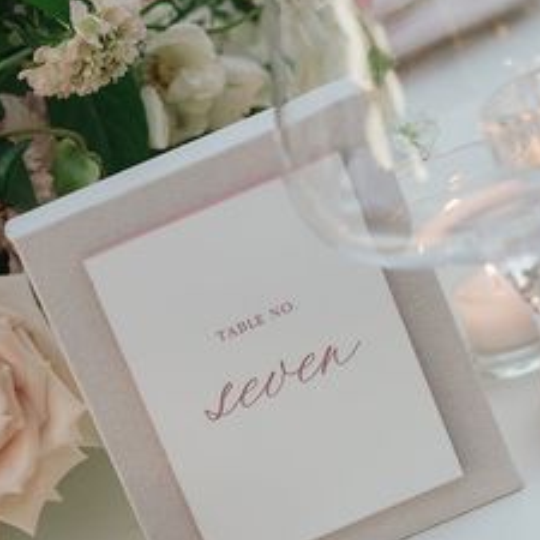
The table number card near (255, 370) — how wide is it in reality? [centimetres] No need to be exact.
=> Close to 14 centimetres.
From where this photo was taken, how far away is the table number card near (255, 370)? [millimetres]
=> Around 955 millimetres.
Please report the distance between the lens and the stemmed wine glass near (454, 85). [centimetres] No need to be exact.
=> Around 88 centimetres.
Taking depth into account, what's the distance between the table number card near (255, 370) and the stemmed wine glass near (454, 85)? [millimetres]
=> About 123 millimetres, straight-line.
